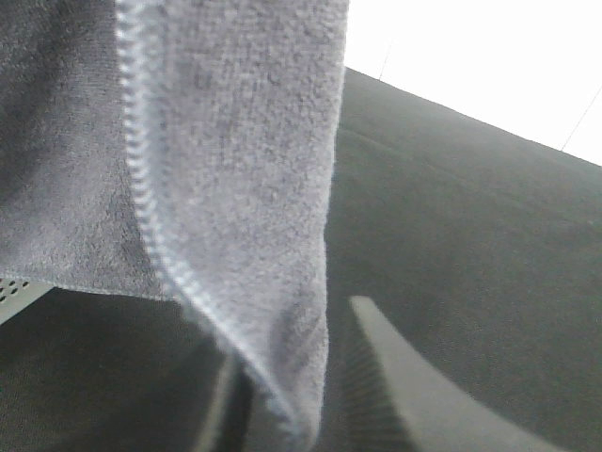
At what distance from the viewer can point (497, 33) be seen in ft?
3.505

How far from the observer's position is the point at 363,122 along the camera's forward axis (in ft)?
2.774

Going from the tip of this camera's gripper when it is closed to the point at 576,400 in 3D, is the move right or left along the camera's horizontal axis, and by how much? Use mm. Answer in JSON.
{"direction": "right", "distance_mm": 274}

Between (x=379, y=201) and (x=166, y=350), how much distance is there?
36.6cm

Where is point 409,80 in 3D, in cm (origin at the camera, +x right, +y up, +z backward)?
(27.9, 33.3, -121.9)

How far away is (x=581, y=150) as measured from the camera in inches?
44.68

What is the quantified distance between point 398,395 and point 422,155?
75.8cm

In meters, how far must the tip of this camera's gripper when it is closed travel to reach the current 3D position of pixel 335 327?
0.368

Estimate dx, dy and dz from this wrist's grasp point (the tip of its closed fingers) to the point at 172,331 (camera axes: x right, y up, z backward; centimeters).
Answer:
(-11.6, -7.9, -30.6)

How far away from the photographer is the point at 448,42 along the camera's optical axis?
1.135 metres

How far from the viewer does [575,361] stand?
0.513 meters

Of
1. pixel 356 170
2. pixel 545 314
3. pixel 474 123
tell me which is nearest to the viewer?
pixel 545 314

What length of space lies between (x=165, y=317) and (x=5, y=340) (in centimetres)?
12.6

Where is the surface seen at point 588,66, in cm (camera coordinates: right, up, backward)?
(62.2, 31.1, -103.1)

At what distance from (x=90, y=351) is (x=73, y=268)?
0.756ft

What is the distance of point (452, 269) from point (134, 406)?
55.8cm

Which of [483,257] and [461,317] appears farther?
[483,257]

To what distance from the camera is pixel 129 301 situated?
44.2 cm

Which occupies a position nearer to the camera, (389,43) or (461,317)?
(461,317)

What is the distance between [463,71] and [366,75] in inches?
11.19

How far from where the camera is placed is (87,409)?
0.359 m

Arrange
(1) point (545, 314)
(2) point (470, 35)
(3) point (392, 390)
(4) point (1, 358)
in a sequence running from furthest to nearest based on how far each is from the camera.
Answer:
1. (2) point (470, 35)
2. (1) point (545, 314)
3. (4) point (1, 358)
4. (3) point (392, 390)

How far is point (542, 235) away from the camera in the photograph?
68.0cm

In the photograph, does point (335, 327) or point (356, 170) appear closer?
point (335, 327)

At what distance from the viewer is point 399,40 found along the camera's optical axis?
46.38 inches

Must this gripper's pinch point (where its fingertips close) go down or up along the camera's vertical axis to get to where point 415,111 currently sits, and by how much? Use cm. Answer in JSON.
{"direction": "up", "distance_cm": 22.7}

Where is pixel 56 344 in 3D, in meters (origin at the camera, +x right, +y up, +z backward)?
(-0.202, -0.111, -0.393)
